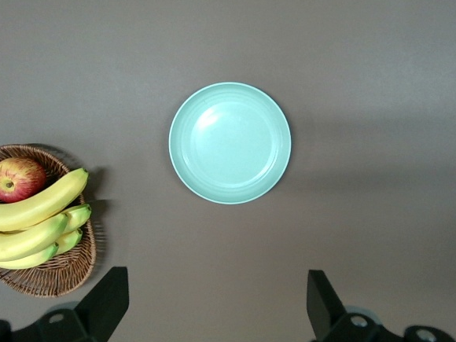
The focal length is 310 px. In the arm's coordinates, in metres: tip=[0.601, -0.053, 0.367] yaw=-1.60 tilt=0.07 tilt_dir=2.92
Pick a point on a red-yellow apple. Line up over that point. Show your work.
Red-yellow apple: pixel (16, 179)
Spot straight below the gripper: (234, 174)
Error right in the picture ≈ -0.333 m
Error up in the picture ≈ 0.006 m
Picture right, in the arm's axes = (cos(yaw), sin(yaw)) = (cos(-1.60), sin(-1.60)) = (-0.029, -1.000)
Picture up, in the arm's axes = (-sin(yaw), cos(yaw)) = (1.000, -0.029)
Move = error right × picture right + error up × picture up = -0.333 × (-0.029, -1.000) + 0.006 × (1.000, -0.029) = (0.016, 0.333) m
Target = tip + move = (0.601, -0.053) + (0.016, 0.333) = (0.617, 0.280) m
Length of the move = √(0.016² + 0.333²) = 0.333 m
Already lined up (within 0.02 m)? 0.333 ≥ 0.02, so no
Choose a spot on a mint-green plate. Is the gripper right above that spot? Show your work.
Mint-green plate: pixel (230, 136)
Spot straight below the gripper: (234, 174)
Error right in the picture ≈ -0.005 m
Error up in the picture ≈ 0.064 m
Picture right, in the arm's axes = (cos(yaw), sin(yaw)) = (cos(-1.60), sin(-1.60)) = (-0.029, -1.000)
Picture up, in the arm's axes = (-sin(yaw), cos(yaw)) = (1.000, -0.029)
Move = error right × picture right + error up × picture up = -0.005 × (-0.029, -1.000) + 0.064 × (1.000, -0.029) = (0.064, 0.003) m
Target = tip + move = (0.601, -0.053) + (0.064, 0.003) = (0.665, -0.050) m
Length of the move = √(0.064² + 0.003²) = 0.064 m
Lined up (within 0.02 m)? 0.064 ≥ 0.02, so no
